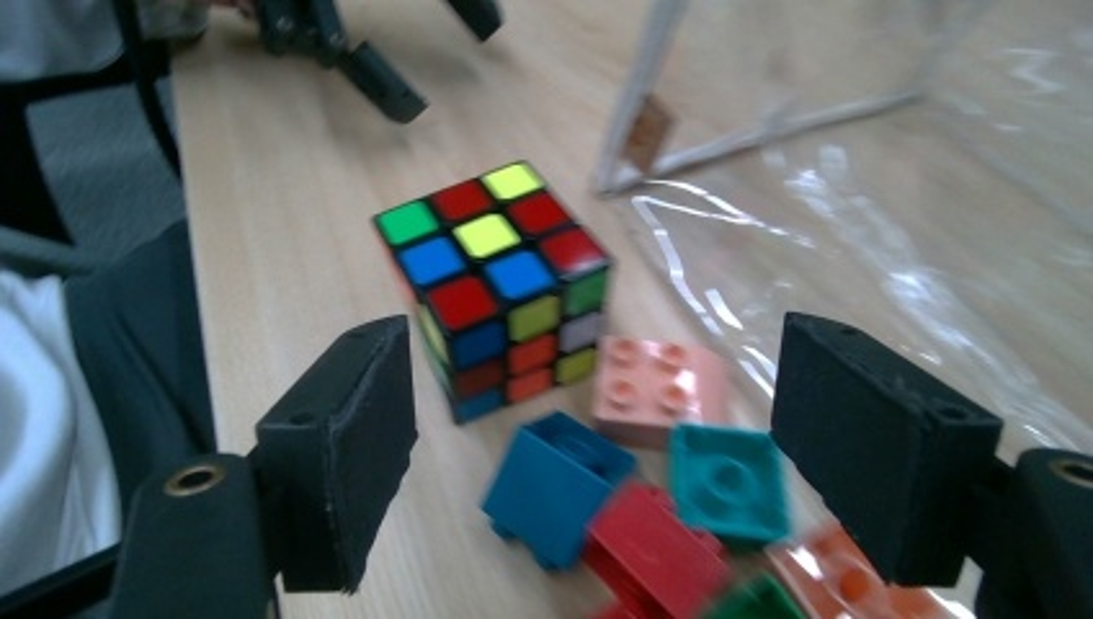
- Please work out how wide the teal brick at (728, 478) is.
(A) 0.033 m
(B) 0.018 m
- A
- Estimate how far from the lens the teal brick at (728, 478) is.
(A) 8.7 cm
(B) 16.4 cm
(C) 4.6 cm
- B
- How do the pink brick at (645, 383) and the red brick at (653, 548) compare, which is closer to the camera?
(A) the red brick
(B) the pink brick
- A
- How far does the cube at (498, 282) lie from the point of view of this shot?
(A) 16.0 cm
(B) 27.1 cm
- A
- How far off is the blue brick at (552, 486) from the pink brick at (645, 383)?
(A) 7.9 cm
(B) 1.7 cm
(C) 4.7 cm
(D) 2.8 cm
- C
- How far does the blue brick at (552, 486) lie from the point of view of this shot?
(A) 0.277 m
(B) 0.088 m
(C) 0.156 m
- C
